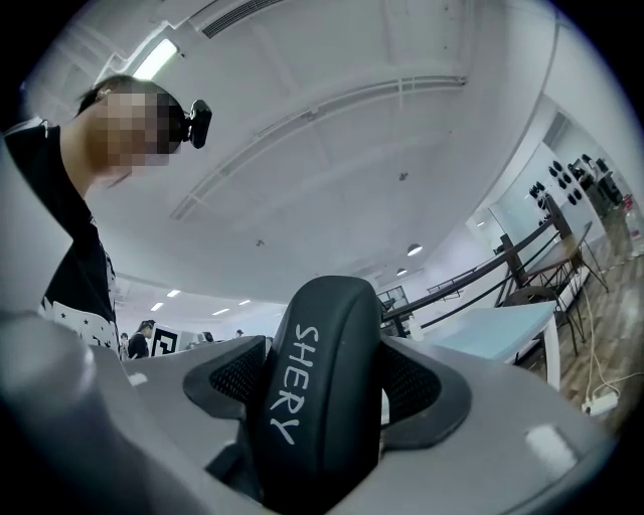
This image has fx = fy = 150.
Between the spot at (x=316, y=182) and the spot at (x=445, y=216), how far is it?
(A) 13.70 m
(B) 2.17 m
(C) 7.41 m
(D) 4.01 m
D

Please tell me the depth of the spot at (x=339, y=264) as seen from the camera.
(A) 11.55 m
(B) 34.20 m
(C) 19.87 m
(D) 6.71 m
D

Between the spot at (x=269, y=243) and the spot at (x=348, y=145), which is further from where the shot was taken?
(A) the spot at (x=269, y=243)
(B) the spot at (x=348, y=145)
A

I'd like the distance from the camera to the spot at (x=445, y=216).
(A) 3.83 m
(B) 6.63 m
A

